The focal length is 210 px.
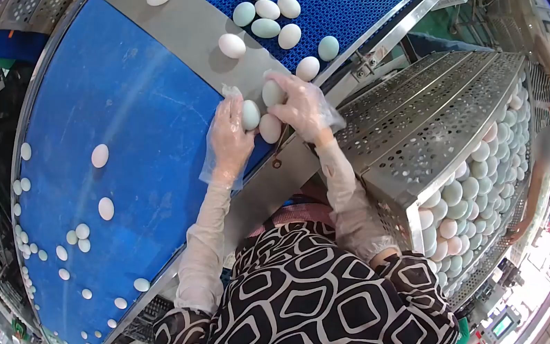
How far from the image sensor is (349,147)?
18.22 inches

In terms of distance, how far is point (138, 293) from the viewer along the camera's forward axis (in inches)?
22.02

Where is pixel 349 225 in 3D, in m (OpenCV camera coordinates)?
(0.135, 0.095, 0.361)

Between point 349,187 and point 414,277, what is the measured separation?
195 millimetres

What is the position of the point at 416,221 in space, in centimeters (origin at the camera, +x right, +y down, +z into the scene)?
(21.3, 7.3, 26.4)

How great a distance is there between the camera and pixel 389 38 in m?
0.421

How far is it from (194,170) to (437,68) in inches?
34.14

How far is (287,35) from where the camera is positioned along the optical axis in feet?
1.258

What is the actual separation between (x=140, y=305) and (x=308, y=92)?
87.8cm

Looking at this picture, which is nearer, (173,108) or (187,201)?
(173,108)

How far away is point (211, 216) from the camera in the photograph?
379 mm

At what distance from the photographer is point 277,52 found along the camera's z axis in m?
0.424

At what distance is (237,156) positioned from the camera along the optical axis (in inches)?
15.29

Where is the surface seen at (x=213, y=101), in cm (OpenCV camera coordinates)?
(-12.9, -14.9, 41.7)

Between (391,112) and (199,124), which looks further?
(391,112)

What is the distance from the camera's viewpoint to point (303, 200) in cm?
56.5

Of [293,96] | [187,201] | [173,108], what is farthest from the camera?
[187,201]

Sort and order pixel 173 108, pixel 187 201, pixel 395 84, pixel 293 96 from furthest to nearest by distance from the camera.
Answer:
pixel 395 84
pixel 187 201
pixel 173 108
pixel 293 96

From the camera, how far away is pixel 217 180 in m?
0.386

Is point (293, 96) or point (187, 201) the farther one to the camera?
point (187, 201)

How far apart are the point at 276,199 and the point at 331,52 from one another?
1.206 feet

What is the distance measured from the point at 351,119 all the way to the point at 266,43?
1.085ft

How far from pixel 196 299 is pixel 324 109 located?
382 millimetres
